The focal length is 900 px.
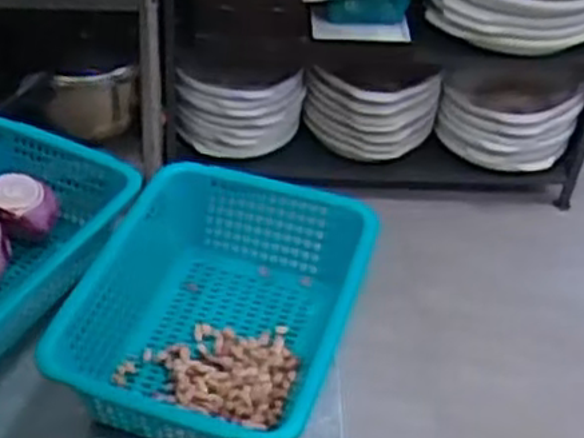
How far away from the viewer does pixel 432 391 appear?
1841 millimetres

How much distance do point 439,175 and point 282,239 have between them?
1.559 meters

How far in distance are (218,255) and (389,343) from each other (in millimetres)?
1057

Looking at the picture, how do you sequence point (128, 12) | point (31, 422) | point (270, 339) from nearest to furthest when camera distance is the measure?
1. point (31, 422)
2. point (270, 339)
3. point (128, 12)

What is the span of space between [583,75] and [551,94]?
0.371ft

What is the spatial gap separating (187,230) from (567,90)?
1582 mm

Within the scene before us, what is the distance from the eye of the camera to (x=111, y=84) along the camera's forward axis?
210.9cm

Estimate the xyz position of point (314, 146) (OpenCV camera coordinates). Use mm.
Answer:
(57, -189, 2360)

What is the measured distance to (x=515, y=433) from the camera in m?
1.807

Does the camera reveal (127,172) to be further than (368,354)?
No

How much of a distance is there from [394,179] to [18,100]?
99.7 centimetres

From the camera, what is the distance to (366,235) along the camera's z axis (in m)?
0.822

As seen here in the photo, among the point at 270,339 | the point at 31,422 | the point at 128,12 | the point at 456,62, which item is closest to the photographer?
the point at 31,422

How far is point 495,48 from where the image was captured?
2.201 metres

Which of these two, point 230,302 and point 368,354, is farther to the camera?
point 368,354

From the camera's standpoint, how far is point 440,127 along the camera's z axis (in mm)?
2371

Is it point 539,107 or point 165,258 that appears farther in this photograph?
point 539,107

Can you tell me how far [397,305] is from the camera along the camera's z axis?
194.6 centimetres

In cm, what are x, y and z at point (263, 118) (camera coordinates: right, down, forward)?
(-7.1, -25.3, 226.6)

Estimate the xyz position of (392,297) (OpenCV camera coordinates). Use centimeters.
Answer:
(21.1, 16.6, 195.9)

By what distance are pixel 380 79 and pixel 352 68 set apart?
7.8 cm

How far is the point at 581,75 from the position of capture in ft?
7.066

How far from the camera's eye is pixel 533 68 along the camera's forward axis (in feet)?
7.297
